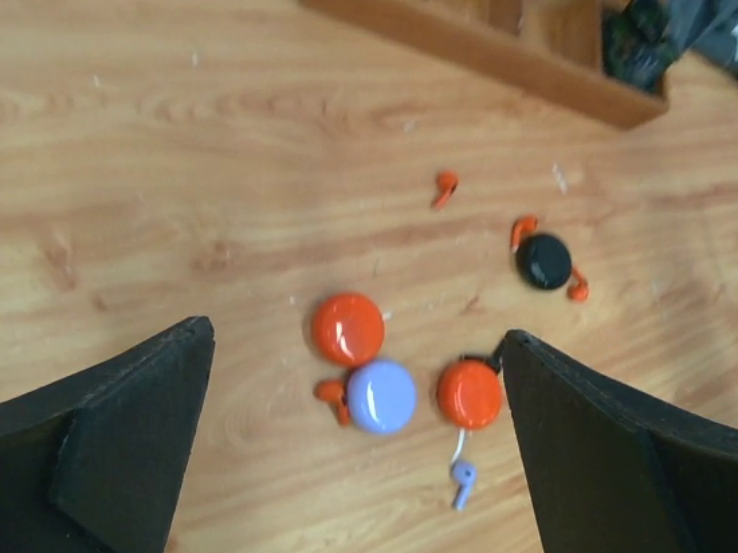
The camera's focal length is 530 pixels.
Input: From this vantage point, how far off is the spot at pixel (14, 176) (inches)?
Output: Roughly 11.5in.
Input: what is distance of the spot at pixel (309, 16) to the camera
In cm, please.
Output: Roughly 39.1cm.
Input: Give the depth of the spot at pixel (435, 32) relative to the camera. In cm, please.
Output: Roughly 40.3cm.
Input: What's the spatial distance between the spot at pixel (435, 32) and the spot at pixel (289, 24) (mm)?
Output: Roughly 113mm.
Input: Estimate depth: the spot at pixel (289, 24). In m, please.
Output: Roughly 0.382m.
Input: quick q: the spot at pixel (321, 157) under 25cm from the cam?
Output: Nope.
